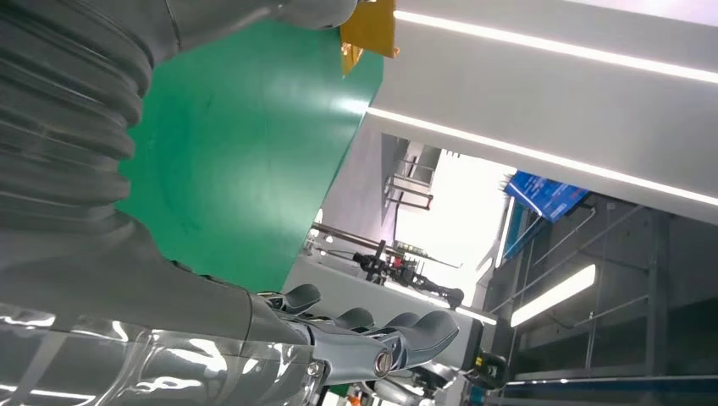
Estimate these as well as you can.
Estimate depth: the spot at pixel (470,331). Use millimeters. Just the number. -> 1502
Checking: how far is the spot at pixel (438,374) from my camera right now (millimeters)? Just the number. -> 1658
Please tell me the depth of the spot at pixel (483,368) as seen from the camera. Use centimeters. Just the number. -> 175.3
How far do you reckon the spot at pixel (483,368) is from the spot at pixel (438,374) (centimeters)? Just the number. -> 26.1
